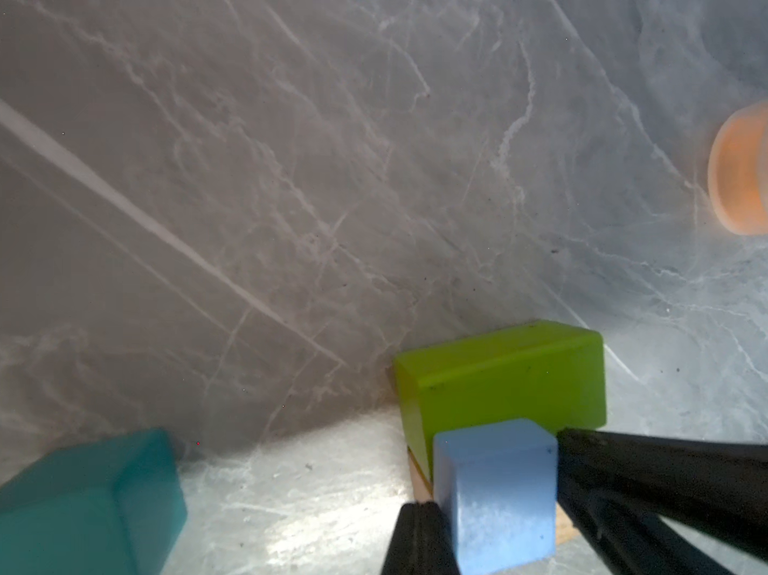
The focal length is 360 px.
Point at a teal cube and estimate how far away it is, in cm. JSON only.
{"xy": [61, 537], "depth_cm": 7.5}
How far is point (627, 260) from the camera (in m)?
0.148
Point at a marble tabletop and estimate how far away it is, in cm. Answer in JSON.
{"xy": [308, 196], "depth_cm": 11.0}
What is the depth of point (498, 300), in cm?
13.3
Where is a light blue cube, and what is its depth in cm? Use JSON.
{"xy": [495, 498], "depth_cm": 8.7}
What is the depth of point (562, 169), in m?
0.134
